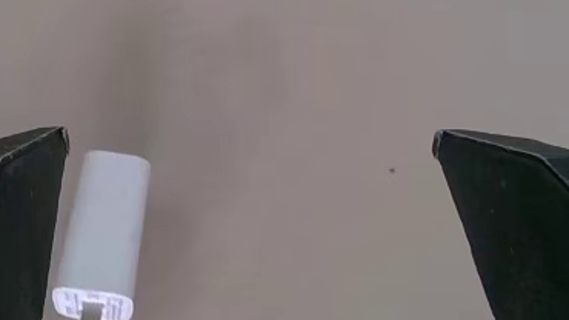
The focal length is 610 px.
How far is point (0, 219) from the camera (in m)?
0.07
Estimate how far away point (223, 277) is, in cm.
20.8
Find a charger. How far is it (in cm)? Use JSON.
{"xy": [105, 236], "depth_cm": 17.8}
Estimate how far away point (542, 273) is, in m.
0.07
